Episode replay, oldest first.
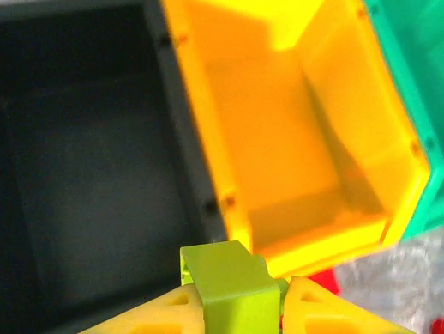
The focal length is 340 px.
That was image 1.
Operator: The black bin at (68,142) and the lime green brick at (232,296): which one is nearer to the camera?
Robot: lime green brick
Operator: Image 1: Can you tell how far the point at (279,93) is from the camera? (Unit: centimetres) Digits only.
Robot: 26.4
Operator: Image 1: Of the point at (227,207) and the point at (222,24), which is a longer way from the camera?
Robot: point at (222,24)
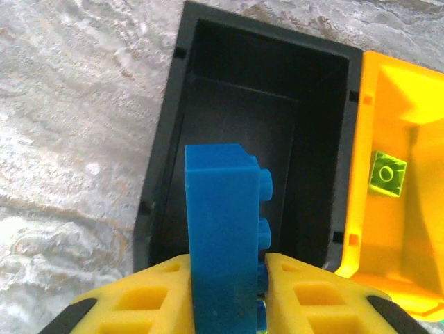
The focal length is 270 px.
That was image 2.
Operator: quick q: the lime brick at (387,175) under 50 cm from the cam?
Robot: Yes.
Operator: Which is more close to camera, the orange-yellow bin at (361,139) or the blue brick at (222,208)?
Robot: blue brick
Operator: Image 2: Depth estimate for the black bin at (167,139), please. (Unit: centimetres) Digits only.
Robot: 15.0
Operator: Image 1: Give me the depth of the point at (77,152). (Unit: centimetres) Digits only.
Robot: 23.1
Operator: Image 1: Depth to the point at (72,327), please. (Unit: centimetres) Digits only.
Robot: 17.1
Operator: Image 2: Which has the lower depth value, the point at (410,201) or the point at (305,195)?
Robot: point at (305,195)
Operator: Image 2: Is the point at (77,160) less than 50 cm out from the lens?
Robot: Yes.
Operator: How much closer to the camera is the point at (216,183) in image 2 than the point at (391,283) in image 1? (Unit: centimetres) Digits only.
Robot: 18.4
